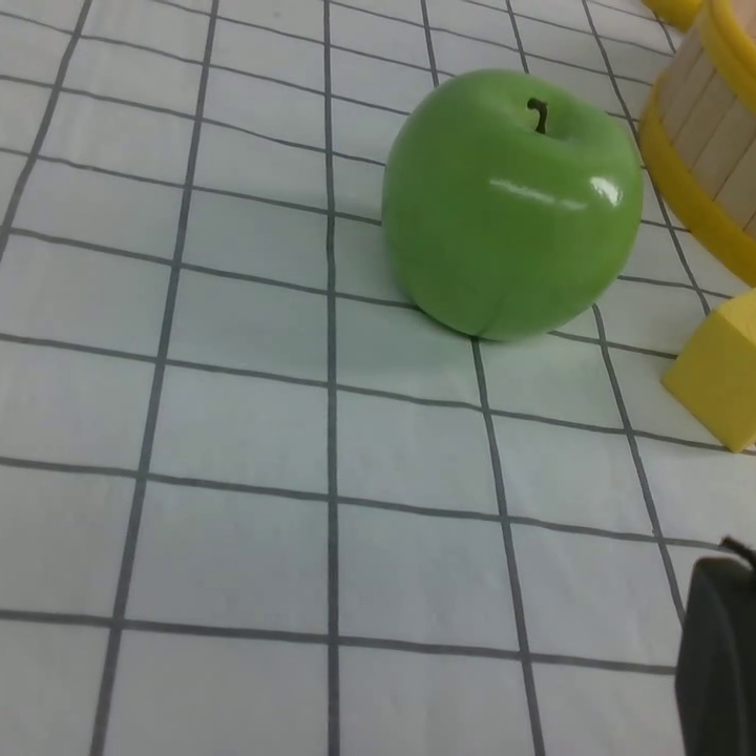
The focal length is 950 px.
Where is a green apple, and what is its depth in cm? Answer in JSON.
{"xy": [512, 169], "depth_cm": 26.3}
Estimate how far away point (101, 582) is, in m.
0.21
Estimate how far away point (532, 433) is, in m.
0.28
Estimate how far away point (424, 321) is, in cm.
30.4
